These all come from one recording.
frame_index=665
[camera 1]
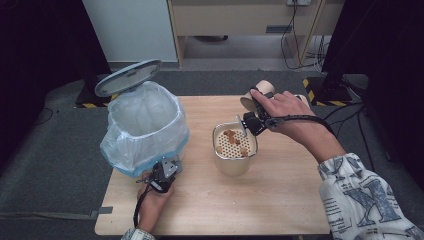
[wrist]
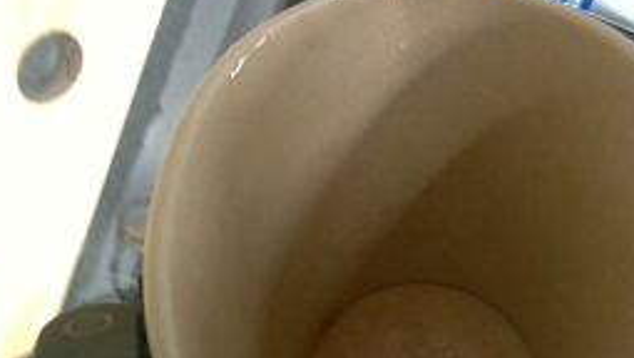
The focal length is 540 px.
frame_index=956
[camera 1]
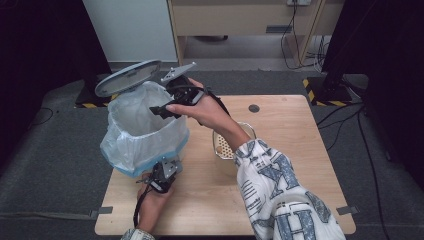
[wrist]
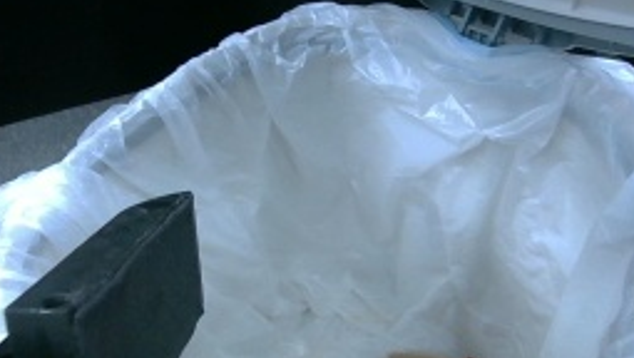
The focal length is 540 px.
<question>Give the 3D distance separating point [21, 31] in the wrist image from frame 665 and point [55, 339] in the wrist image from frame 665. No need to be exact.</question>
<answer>My estimate is 31 cm.</answer>
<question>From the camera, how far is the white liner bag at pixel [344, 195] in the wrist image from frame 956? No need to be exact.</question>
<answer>Maybe 31 cm.</answer>
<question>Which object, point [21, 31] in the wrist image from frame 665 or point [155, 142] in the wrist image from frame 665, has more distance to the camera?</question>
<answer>Point [155, 142] in the wrist image from frame 665 is the more distant one.</answer>
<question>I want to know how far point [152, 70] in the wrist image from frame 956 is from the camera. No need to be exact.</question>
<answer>131 cm from the camera.</answer>
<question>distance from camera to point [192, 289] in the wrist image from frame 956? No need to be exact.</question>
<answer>Maybe 9 cm.</answer>
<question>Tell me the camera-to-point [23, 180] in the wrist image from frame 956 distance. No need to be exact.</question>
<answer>Its depth is about 18 cm.</answer>
